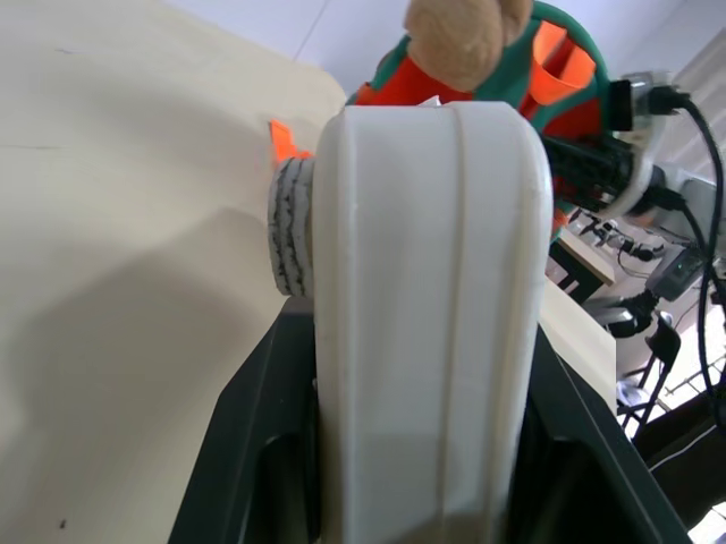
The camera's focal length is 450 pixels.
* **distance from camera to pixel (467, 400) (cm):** 6.0
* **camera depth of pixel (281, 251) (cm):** 7.2
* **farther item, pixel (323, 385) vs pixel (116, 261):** pixel (116, 261)
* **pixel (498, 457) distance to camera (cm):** 6.0
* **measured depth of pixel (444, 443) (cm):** 6.0
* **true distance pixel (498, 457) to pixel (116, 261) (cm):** 19.2
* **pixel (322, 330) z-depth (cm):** 6.1
